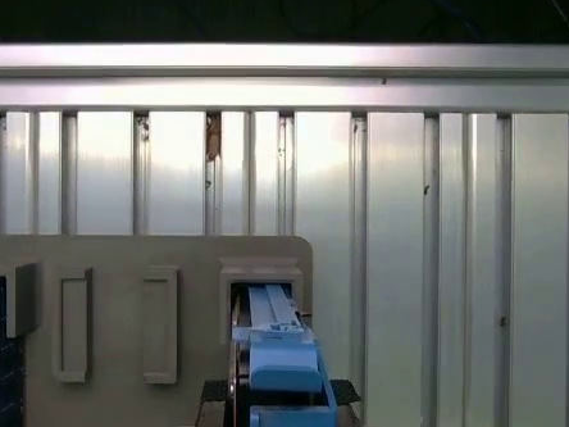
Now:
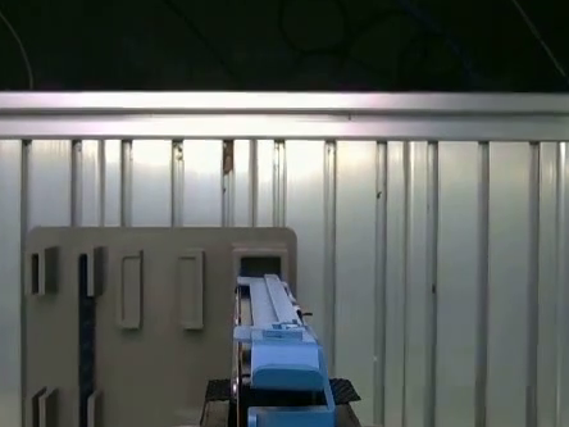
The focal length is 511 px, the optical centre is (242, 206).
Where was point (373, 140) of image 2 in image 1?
[420, 112]
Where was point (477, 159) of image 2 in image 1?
[567, 139]
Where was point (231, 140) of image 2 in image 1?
[217, 112]
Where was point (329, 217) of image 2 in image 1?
[358, 223]
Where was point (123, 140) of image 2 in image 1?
[65, 113]
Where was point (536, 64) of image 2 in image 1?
hidden
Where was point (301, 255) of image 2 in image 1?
[319, 282]
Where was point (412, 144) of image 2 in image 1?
[473, 117]
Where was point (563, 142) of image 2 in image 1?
out of view
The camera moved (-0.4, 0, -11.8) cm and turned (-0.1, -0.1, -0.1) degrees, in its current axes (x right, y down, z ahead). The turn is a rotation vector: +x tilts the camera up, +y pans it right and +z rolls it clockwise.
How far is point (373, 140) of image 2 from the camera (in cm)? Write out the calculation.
Same point in image 1: (420, 112)
Lens distortion: small
With the camera's turn undone = (420, 112) rotated by (0.1, 0.1, 0.1) degrees = (421, 111)
Disparity in x = 421 − 373 = 48 px
Pixels from centre = 421 − 242 = 179 px
Depth = (focal length × move right − pixels from centre × move ahead) / disparity = (511 × (-0.4) − 179 × (-11.8)) / 48 = (-204.4 − (-2112.2)) / 48 = 1907.8 / 48 = 39.7 cm
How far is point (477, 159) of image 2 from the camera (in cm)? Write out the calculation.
Same point in image 1: (567, 139)
Lens distortion: small
With the camera's turn undone = (567, 139) rotated by (0.1, 0.1, 0.1) degrees = (568, 139)
Disparity in x = 568 − 477 = 91 px
Pixels from centre = 568 − 242 = 326 px
Depth = (focal length × move right − pixels from centre × move ahead) / disparity = (511 × (-0.4) − 326 × (-11.8)) / 91 = (-204.4 − (-3846.8)) / 91 = 3642.4 / 91 = 40.0 cm
